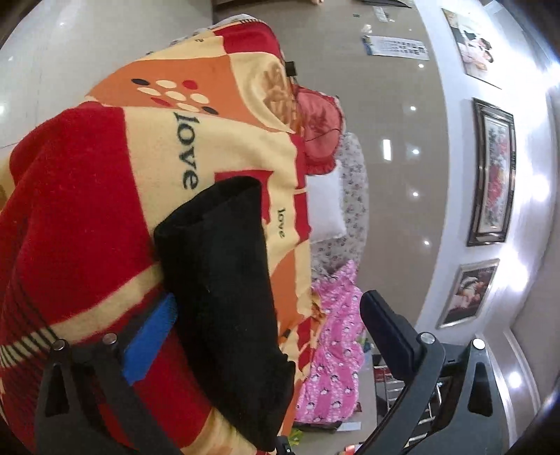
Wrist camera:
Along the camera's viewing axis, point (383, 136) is 1211 mm out.
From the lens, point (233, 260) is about 142 mm away.
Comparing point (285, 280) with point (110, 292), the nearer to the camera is point (110, 292).
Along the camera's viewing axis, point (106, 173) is 71 mm out.
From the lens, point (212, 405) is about 133 mm away.
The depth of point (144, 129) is 90 mm.
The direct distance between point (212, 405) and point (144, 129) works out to 207 mm.
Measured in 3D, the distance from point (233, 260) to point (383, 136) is 1481 mm.
